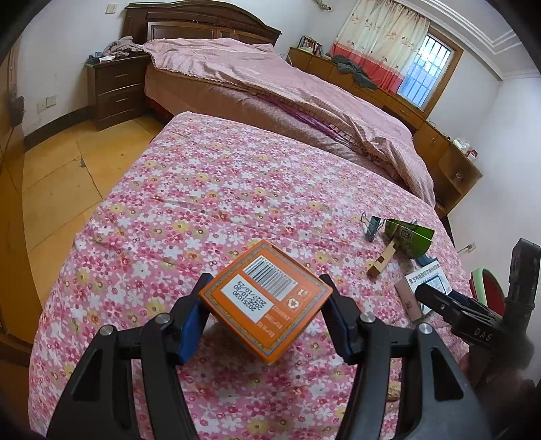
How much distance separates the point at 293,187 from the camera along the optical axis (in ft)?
0.75

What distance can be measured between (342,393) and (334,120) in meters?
0.82

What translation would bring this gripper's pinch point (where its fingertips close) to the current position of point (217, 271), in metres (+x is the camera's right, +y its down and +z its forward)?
(-0.034, -0.002, 0.007)

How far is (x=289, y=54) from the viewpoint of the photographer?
8.047 ft

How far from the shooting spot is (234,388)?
92 mm

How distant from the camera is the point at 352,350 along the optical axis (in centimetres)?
6.2

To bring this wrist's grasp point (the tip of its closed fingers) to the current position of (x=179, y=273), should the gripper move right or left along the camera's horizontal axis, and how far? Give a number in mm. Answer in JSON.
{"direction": "left", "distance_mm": 58}

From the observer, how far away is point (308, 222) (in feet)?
0.66

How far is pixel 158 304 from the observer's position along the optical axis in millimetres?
109

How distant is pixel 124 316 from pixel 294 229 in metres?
0.15

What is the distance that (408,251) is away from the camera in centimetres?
21.6

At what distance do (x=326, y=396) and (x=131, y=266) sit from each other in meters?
0.16

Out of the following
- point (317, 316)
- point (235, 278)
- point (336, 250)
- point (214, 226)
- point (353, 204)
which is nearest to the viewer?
point (235, 278)

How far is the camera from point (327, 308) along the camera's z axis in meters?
0.09

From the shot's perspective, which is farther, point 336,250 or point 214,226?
point 336,250

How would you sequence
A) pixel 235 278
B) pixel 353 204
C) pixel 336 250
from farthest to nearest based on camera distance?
1. pixel 353 204
2. pixel 336 250
3. pixel 235 278

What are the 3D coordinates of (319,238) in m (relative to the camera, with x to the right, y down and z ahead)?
(0.048, 0.014, 0.189)

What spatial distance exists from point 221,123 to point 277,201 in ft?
0.56

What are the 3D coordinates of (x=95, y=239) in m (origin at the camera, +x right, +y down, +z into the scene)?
(-0.128, 0.011, 0.115)

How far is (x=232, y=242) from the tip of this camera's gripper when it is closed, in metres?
0.04

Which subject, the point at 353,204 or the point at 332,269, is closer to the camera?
the point at 332,269

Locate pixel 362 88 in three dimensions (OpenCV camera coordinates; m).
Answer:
(1.317, -1.884, 2.235)

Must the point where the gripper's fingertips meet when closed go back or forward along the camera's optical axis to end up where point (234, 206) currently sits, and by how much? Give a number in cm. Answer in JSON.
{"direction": "forward", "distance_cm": 5.2}

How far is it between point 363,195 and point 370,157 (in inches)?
20.15

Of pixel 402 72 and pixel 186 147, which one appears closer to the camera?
pixel 186 147

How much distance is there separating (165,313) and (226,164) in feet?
0.59

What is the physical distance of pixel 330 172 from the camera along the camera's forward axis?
284 millimetres
